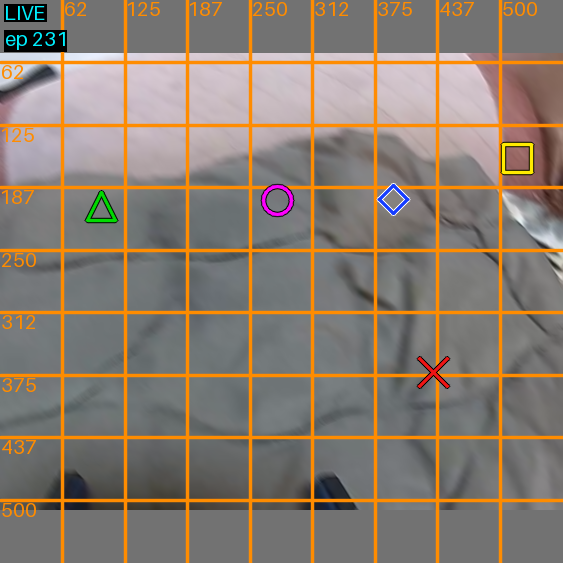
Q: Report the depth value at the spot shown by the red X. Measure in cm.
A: 16.5 cm
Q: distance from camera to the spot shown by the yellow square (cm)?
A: 50.0 cm
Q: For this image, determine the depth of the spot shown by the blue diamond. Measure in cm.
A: 23.8 cm
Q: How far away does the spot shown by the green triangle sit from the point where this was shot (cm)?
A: 23.2 cm
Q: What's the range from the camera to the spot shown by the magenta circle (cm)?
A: 22.9 cm
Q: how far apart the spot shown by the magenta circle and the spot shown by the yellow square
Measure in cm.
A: 44.3 cm
